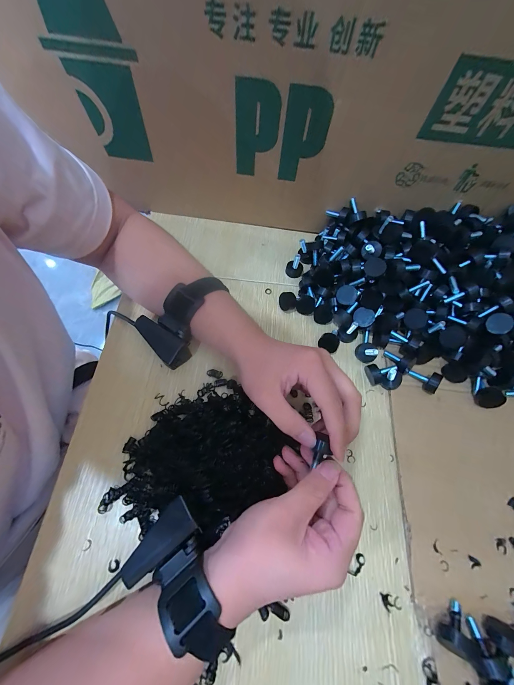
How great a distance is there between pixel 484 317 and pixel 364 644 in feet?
1.154

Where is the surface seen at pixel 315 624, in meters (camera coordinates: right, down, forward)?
(0.051, 0.248, 0.220)

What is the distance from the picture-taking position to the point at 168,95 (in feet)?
0.959

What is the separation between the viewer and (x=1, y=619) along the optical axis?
0.293m

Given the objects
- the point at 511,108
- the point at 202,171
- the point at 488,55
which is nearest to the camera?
the point at 488,55

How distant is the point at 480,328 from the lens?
0.985 ft

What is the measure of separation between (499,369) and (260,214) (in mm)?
371

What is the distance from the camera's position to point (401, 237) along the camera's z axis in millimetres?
309

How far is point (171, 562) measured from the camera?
0.641ft

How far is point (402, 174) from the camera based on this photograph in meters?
0.307

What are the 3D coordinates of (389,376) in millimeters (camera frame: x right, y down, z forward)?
(158, 40, 299)

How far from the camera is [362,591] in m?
0.229

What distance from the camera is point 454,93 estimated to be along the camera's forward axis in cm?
24.1

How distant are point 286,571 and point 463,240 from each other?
1.328 ft

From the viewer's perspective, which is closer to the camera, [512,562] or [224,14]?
[224,14]

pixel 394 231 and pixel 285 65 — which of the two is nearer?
pixel 285 65

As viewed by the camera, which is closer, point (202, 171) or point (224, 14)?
point (224, 14)

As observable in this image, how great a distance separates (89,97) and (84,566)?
0.476 meters

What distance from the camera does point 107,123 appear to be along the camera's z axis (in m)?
0.296

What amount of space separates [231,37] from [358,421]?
0.361 meters

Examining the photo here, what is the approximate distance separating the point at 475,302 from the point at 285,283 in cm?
23.1

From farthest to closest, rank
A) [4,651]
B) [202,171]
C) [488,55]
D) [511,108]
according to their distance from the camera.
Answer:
[202,171] > [511,108] > [488,55] > [4,651]

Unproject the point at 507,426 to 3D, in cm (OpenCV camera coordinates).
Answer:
(29.4, 9.9, 29.4)
